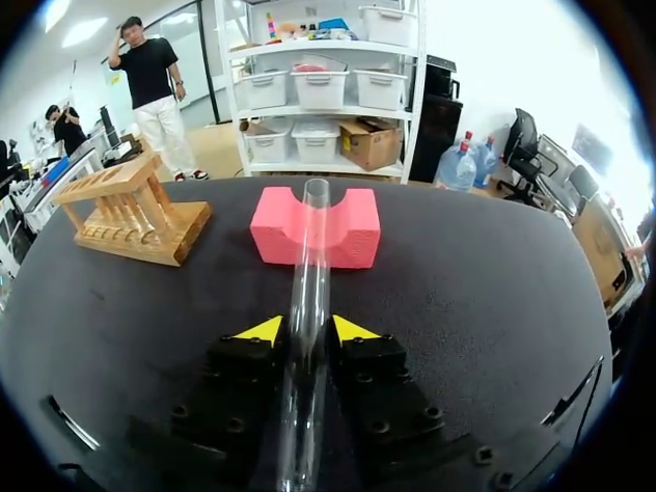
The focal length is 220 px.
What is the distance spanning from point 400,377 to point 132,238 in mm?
237

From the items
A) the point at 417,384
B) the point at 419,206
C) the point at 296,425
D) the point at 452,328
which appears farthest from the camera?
the point at 419,206

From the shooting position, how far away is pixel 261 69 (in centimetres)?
123.2

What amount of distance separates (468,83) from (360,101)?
1.054 meters

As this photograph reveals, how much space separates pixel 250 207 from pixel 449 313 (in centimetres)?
19.3

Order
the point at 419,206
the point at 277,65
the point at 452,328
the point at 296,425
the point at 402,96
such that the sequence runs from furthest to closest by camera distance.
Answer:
1. the point at 277,65
2. the point at 402,96
3. the point at 419,206
4. the point at 452,328
5. the point at 296,425

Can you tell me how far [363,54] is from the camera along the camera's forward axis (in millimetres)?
1120

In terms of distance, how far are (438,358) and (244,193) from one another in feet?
0.739

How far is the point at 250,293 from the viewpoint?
140 mm

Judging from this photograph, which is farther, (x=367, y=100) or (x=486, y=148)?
(x=486, y=148)

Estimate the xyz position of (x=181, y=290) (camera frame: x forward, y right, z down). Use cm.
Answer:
(13.7, -11.0, 3.5)

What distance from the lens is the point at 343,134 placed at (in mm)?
1334

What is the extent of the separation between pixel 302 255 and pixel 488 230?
0.193 metres

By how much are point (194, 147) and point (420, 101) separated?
254.1 cm

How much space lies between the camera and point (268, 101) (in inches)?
42.18

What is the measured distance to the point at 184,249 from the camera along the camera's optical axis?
15.4 centimetres

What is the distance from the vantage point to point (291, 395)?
8.8 cm

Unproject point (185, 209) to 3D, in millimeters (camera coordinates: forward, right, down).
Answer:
(176, -136, -35)

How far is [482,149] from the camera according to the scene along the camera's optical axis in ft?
4.401

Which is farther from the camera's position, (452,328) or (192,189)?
(192,189)

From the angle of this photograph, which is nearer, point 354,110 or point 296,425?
point 296,425

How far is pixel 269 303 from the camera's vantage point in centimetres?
13.6

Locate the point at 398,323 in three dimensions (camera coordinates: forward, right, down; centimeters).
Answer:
(12.8, 4.5, 4.9)
